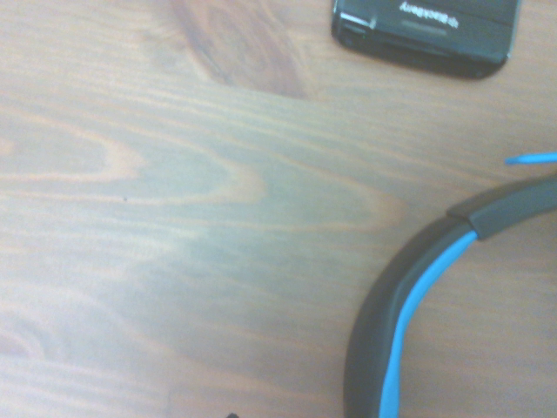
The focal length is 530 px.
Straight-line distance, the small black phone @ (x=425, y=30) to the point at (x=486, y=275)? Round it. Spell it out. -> eight centimetres
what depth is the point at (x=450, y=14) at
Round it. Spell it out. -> seventeen centimetres
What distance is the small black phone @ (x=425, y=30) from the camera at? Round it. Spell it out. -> seventeen centimetres
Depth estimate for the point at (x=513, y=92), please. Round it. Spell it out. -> eighteen centimetres
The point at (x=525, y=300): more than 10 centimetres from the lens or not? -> yes
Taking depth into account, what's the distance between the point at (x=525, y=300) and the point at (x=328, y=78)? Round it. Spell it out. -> ten centimetres
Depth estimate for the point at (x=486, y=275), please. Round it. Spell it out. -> seventeen centimetres
